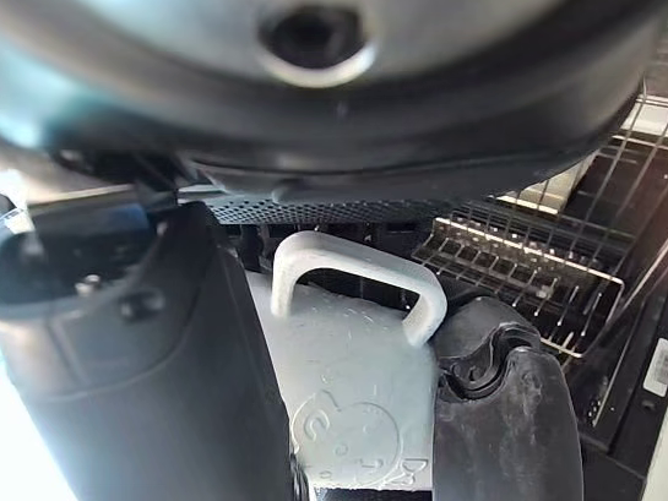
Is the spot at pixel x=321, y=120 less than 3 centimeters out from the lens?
No.
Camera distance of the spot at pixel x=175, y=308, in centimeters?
5.8 centimeters.
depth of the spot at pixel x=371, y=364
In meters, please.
0.095 meters.
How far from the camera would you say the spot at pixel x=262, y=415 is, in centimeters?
7.7 centimeters.
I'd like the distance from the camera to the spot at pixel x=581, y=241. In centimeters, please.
38.5 centimeters.
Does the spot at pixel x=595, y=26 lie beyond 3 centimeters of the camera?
Yes.
